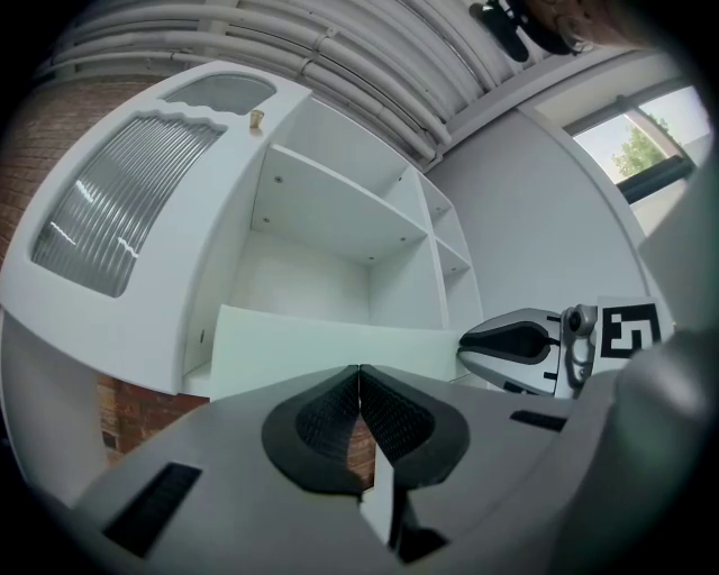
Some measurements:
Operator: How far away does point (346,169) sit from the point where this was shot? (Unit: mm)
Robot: 528 mm.
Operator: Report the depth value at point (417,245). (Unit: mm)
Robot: 422 mm.
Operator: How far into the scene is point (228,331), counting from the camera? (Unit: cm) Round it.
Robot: 10 cm.
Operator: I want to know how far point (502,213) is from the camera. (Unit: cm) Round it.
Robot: 75 cm.
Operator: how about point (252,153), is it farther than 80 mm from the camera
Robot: Yep.
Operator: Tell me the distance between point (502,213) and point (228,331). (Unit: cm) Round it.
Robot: 120 cm.
